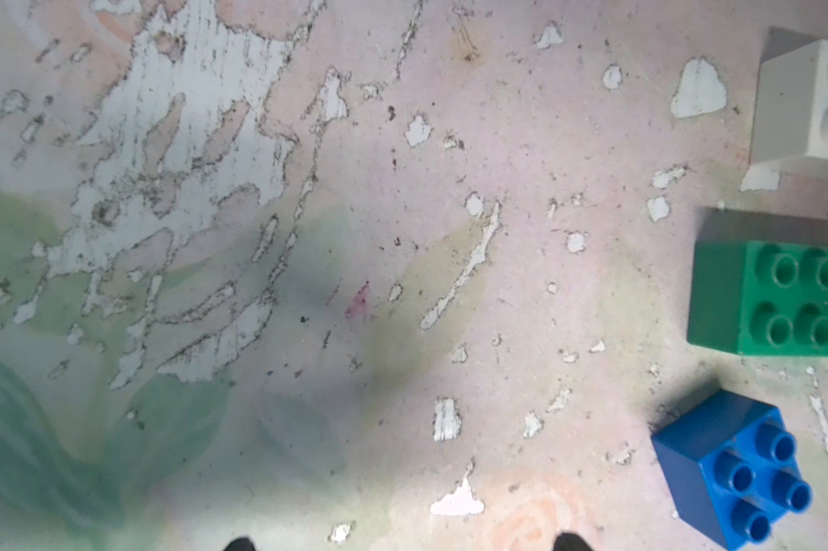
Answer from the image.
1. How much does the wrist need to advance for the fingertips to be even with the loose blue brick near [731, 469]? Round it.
Approx. 3 centimetres.
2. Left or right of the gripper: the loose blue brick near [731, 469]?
Right.
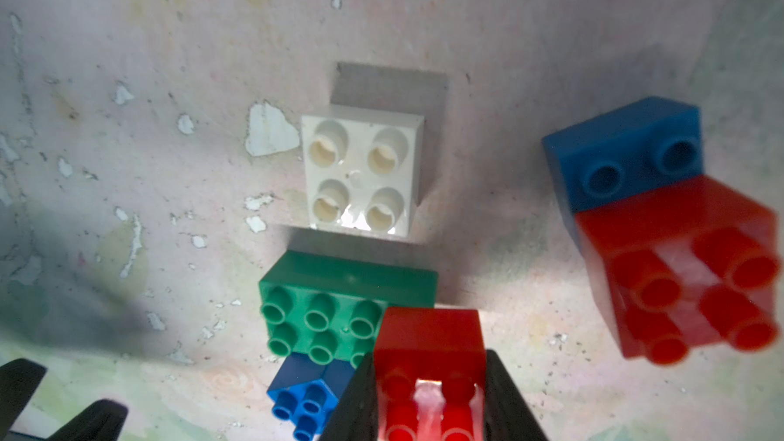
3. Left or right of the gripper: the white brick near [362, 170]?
Left.
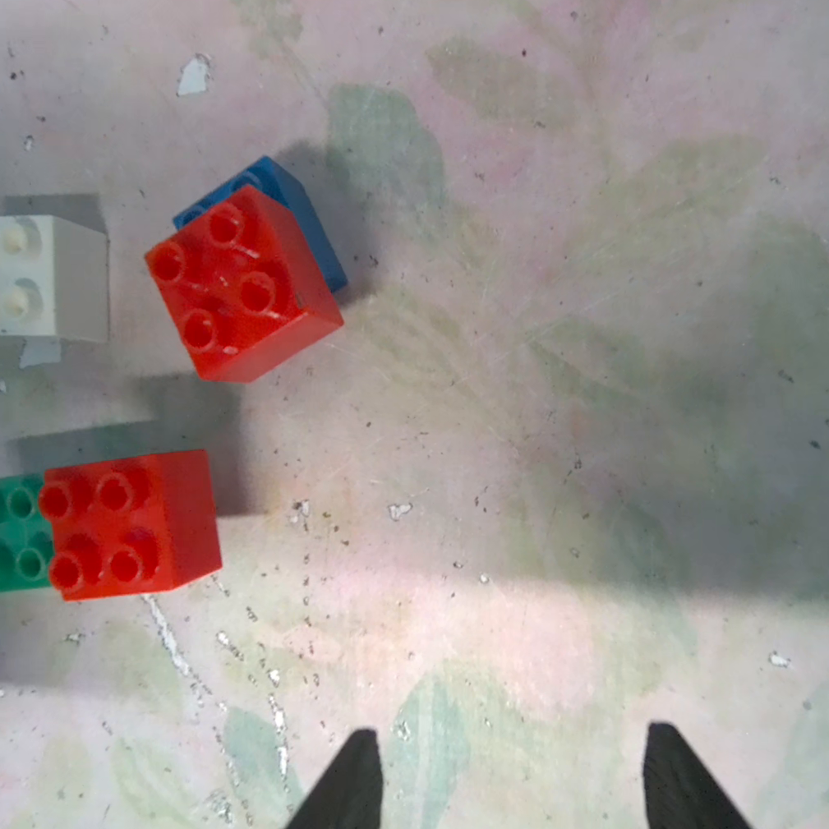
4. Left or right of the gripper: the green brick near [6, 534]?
Left.
